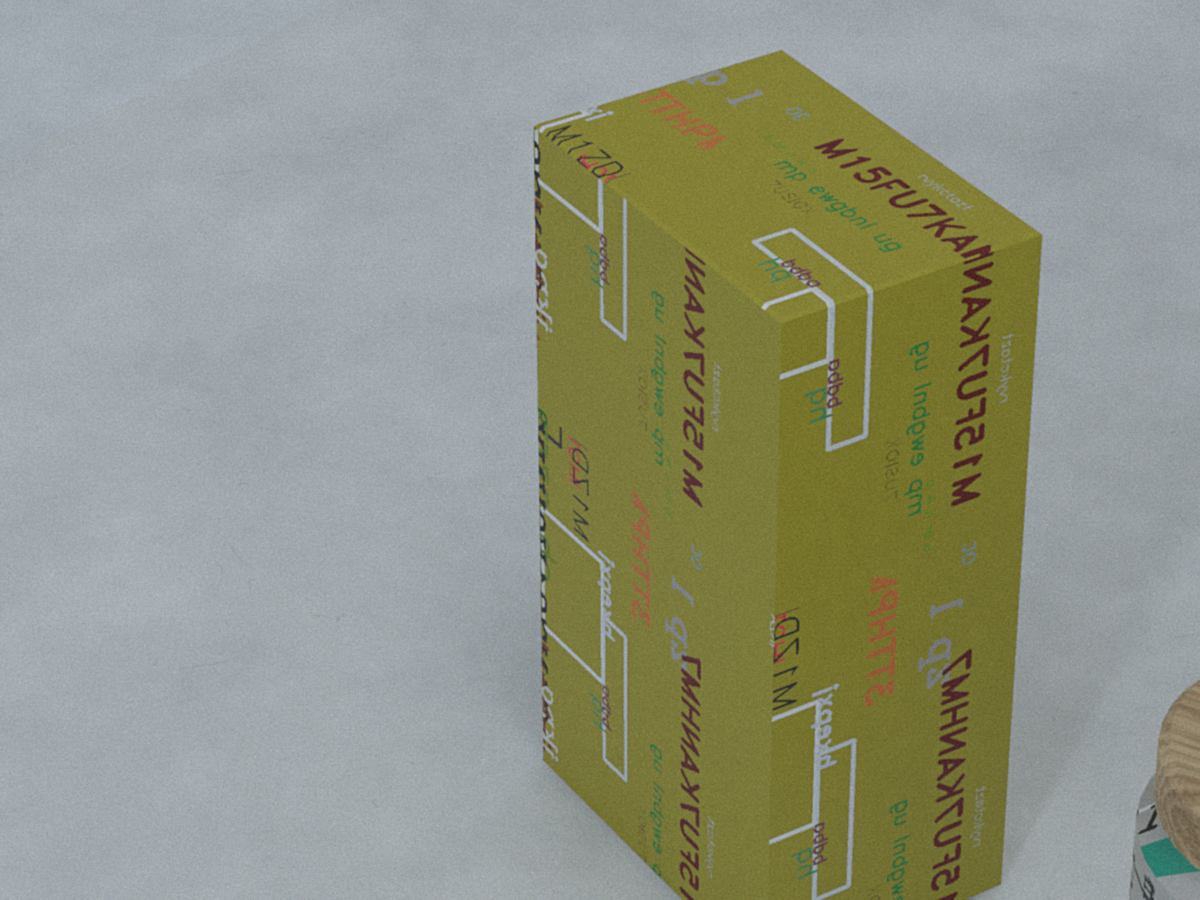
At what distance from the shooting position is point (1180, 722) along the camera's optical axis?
28.80 inches

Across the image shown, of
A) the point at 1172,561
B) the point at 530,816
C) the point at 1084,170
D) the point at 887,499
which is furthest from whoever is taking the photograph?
the point at 1084,170

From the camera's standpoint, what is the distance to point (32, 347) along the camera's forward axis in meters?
1.08

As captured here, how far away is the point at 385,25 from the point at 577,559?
385 millimetres

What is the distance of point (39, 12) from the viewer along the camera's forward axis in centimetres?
257.5

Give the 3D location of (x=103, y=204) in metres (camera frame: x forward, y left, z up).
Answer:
(1.142, 0.139, 0.069)

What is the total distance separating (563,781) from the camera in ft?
3.03

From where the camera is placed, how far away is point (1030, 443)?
103.9cm

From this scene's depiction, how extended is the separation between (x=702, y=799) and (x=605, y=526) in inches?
2.41

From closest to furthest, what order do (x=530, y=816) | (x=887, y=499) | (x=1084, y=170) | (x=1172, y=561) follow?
1. (x=887, y=499)
2. (x=530, y=816)
3. (x=1172, y=561)
4. (x=1084, y=170)

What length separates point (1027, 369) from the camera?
0.82m

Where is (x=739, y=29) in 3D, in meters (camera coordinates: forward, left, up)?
(1.228, -0.042, 0.126)

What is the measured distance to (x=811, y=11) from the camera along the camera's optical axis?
1.24 meters

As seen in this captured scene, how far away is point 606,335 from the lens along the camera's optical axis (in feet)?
2.75

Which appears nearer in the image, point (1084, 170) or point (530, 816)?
point (530, 816)

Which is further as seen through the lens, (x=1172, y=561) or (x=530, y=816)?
(x=1172, y=561)

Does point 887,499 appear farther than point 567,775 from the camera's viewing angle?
No

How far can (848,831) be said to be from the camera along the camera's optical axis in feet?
2.81

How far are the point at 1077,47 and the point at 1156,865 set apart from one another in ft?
1.73

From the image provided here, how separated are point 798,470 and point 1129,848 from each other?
0.16 meters

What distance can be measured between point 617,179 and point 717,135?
0.089 ft

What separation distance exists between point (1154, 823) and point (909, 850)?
140 millimetres

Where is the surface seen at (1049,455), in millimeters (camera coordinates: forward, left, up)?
(1034, -114, -1)
